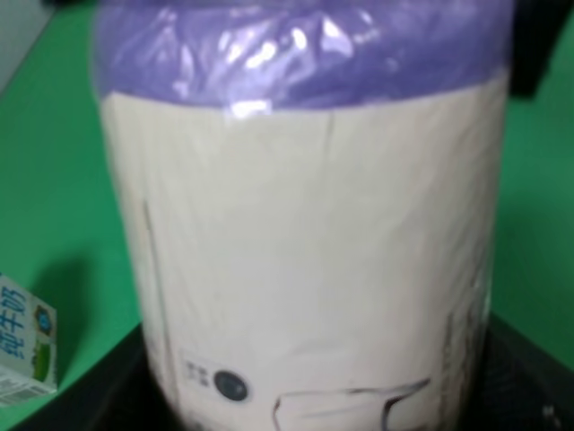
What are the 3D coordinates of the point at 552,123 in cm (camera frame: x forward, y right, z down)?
(40.7, 19.3, -7.1)

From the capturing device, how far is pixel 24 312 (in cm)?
37.5

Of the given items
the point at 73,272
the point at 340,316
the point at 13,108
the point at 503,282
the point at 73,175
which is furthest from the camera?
the point at 13,108

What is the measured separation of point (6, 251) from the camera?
455 millimetres

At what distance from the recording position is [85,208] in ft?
1.532

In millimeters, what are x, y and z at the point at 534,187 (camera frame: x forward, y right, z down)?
(400, 177, -23)

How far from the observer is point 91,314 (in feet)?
1.349

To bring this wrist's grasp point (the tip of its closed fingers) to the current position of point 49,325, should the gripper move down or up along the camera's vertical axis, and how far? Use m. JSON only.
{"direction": "down", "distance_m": 0.047}

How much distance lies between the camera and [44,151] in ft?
1.682

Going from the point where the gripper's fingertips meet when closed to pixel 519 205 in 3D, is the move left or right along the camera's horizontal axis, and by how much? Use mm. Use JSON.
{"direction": "right", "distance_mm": 163}

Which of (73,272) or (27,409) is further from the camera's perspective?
(73,272)

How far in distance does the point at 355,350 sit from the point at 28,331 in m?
0.359

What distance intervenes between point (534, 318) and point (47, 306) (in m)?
0.340

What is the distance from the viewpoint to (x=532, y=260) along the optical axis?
0.376 metres

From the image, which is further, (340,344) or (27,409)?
(27,409)

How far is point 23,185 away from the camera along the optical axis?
493 mm

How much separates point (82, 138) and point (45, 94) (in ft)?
0.278

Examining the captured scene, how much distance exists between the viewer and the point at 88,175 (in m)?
0.487

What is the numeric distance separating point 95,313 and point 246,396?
0.368 meters

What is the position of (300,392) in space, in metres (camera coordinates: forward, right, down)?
(0.072, 0.001, 0.023)

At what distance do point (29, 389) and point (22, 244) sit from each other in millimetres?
136

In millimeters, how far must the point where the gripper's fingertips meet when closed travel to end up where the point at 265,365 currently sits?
54

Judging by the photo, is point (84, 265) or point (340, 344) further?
point (84, 265)

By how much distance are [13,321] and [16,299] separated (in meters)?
0.016

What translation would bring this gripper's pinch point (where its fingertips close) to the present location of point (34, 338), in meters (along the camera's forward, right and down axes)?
(0.253, -0.180, 0.051)

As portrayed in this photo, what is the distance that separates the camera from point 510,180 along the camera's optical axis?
410 millimetres

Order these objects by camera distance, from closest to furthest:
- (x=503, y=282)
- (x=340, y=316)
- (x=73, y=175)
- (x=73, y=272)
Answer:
(x=340, y=316)
(x=503, y=282)
(x=73, y=272)
(x=73, y=175)
